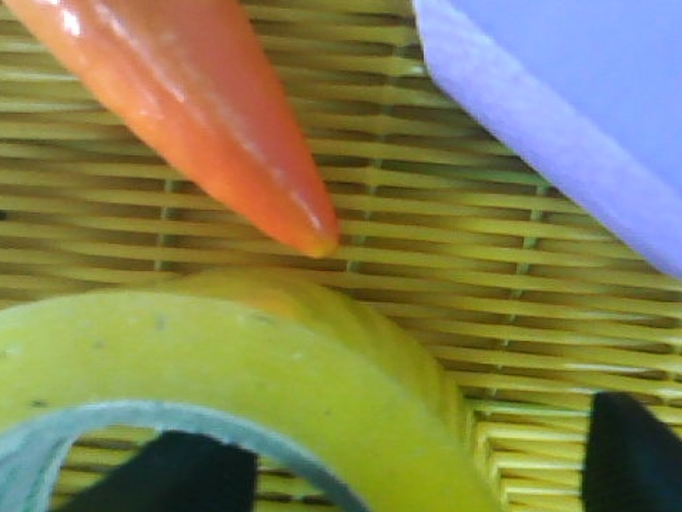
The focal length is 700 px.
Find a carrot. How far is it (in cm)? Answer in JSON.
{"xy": [144, 20], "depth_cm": 10.0}
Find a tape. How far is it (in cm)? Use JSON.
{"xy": [264, 362], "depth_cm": 8.9}
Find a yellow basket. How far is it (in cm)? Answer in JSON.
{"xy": [544, 314], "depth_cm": 13.9}
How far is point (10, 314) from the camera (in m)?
0.089
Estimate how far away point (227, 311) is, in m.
0.089
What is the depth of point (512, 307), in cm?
13.9
